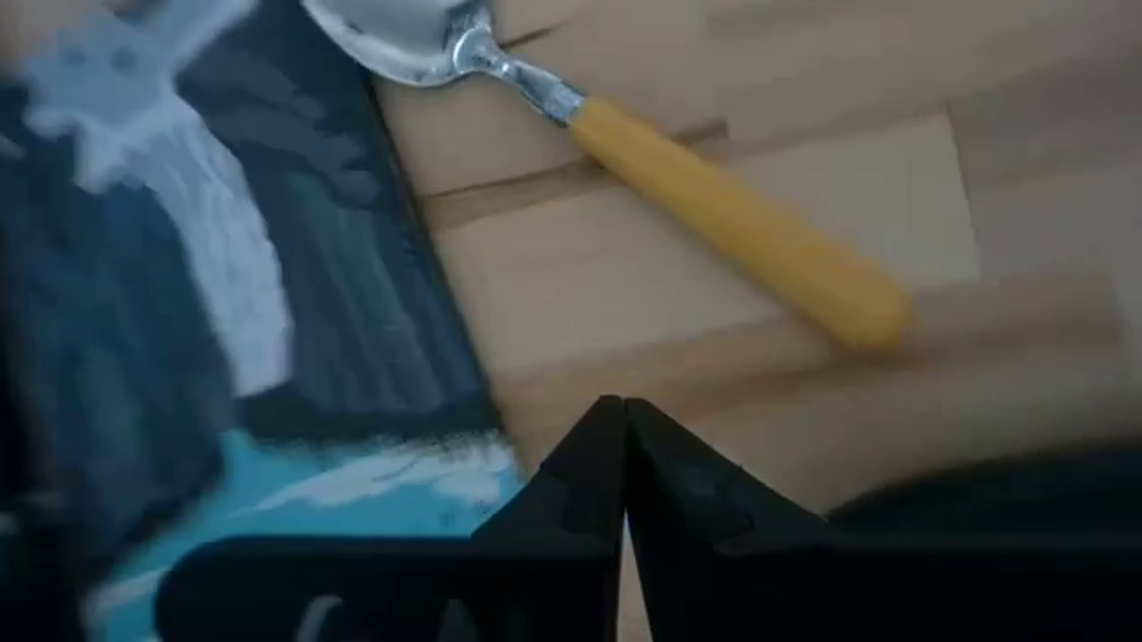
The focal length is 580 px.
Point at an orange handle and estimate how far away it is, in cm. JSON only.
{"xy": [810, 268], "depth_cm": 13.9}
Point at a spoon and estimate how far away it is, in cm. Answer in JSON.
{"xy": [422, 41], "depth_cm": 15.8}
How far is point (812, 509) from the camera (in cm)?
14.7
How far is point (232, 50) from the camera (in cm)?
16.5
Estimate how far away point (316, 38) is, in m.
0.162
